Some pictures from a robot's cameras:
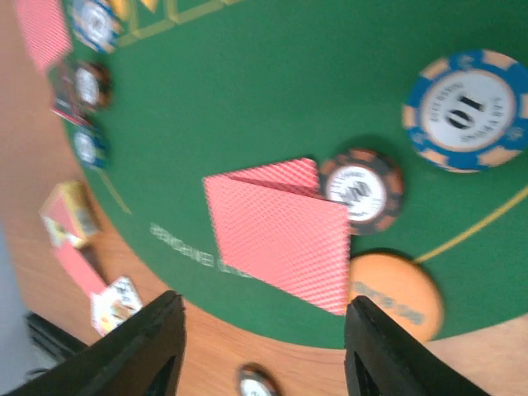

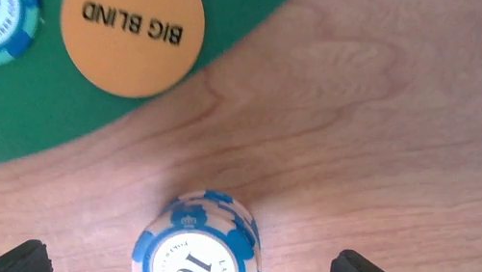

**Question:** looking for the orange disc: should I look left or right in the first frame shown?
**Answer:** right

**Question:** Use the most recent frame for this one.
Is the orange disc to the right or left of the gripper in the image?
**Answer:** left

